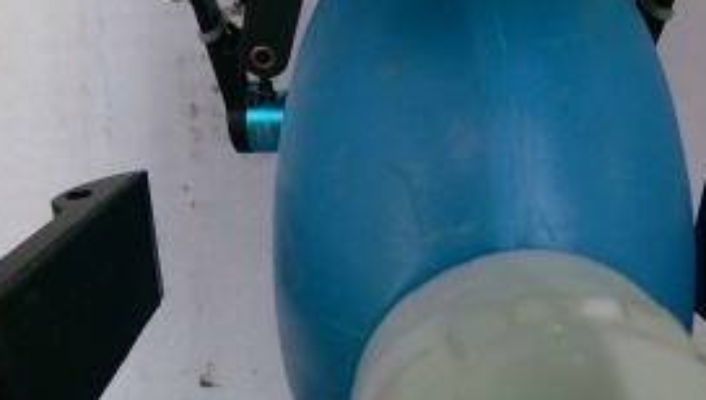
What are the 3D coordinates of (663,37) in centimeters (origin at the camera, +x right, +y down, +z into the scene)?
(14.4, -7.5, 25.3)

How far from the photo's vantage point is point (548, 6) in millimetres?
63

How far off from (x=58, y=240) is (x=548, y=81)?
0.06m

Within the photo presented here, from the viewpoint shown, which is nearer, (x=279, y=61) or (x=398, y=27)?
(x=398, y=27)

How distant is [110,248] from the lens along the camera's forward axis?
0.09 m

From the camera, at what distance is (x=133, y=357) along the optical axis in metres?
0.28

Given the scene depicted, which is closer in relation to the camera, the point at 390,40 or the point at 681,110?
the point at 390,40

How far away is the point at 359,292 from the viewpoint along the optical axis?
76mm

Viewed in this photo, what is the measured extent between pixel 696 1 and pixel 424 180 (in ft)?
0.85

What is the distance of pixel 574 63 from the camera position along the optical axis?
6.3 cm

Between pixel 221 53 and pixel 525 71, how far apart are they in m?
0.09

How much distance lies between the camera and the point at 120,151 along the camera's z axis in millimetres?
264

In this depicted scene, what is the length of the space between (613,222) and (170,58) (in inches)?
9.22

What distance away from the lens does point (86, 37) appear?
0.26 m

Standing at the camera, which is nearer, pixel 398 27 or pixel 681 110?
pixel 398 27

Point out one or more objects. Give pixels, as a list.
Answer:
- white cap (546, 385)

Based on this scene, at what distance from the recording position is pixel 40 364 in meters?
0.07

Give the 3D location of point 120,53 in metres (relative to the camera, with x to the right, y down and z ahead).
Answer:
(-0.105, -0.067, 0.256)
